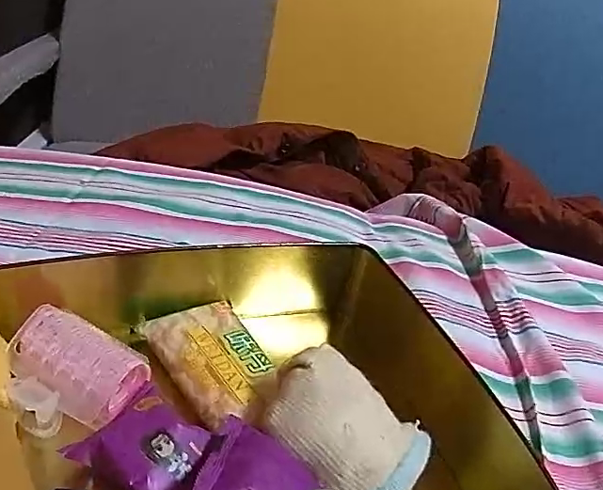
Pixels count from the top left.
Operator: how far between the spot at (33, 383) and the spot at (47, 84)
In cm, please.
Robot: ~92.4 centimetres
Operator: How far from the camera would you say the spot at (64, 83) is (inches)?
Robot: 38.3 inches from the camera.
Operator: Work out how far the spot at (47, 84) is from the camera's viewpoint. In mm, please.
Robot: About 1005 millimetres.
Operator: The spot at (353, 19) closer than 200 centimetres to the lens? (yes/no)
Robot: Yes.
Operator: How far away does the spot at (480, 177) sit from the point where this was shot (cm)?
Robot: About 87.2 centimetres from the camera.
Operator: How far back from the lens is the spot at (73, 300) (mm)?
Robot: Close to 291 millimetres.
